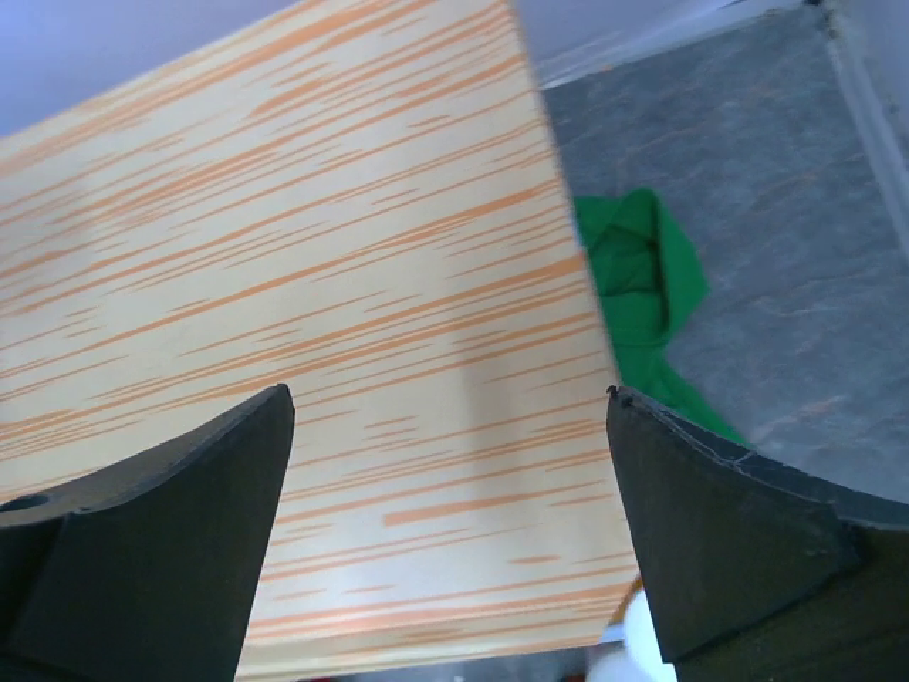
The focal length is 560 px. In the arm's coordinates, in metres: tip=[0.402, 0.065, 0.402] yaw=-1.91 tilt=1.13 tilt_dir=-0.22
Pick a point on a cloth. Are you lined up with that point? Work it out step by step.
Cloth: at (651, 284)
Where the gripper would land, going straight down: (494, 424)
Gap right in the picture ≈ 0.095 m
Gap up in the picture ≈ 0.148 m
Picture right, in the arm's axes = (cos(yaw), sin(yaw)) = (cos(-1.91), sin(-1.91)) = (-0.333, -0.943)
Picture up, in the arm's axes = (-sin(yaw), cos(yaw)) = (0.943, -0.333)
Move = gap right · picture right + gap up · picture up = 0.095 · (-0.333, -0.943) + 0.148 · (0.943, -0.333) = (0.108, -0.139) m
Goal = tip + move = (0.402, 0.065) + (0.108, -0.139) = (0.510, -0.074) m
Length of the move = √(0.108² + (-0.139)²) = 0.176 m
Lined up (within 0.02 m)? 0.176 ≥ 0.02, so no
